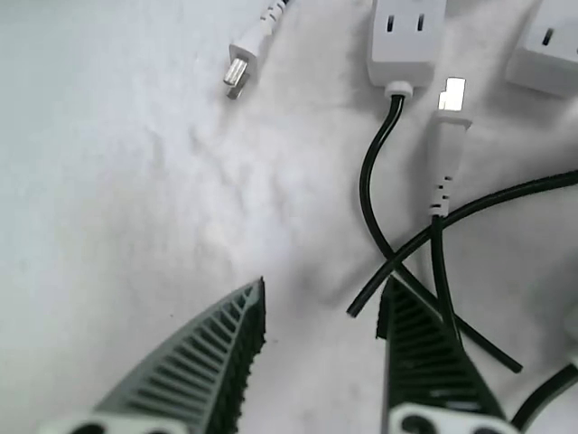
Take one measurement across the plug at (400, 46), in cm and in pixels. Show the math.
Actual span ≈ 2.4 cm
Edge pixels: (369, 43), (438, 50)
Span in the image = √((438 − 369)² + (50 − 43)²) = 69 px
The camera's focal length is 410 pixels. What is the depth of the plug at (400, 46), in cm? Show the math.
Depth = focal length × actual span ÷ span in the image = 410 × 2.4 ÷ 69 = 14.3 cm
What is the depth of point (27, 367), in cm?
17.6
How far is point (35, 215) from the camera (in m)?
0.189
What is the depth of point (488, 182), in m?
0.144
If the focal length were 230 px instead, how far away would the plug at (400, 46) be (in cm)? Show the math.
Depth = focal length × actual span ÷ span in the image = 230 × 2.4 ÷ 69 = 8.0 cm
